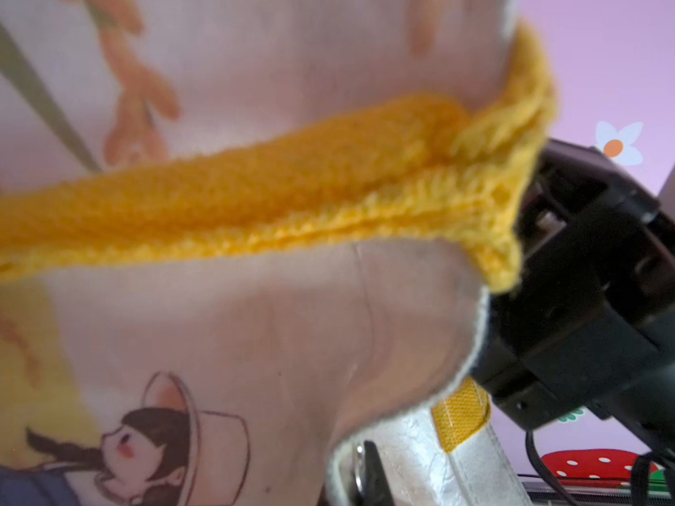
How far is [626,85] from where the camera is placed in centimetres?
35.7

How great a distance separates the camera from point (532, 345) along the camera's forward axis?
0.09m

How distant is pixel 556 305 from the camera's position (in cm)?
8.8

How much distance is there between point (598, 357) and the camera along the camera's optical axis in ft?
0.25

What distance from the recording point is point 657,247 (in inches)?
3.16

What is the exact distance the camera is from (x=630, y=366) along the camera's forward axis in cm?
7.4

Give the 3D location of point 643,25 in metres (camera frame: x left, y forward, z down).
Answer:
(-0.324, 0.339, -0.225)

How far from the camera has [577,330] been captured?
7.7 centimetres

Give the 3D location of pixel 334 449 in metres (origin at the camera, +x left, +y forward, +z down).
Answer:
(0.001, 0.075, 0.044)

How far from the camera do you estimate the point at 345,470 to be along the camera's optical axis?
0.07m

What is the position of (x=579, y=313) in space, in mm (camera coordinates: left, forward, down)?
(-62, 79, 14)

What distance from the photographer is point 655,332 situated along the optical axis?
69 millimetres

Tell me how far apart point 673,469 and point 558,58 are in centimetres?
41.6

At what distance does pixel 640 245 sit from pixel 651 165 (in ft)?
1.35
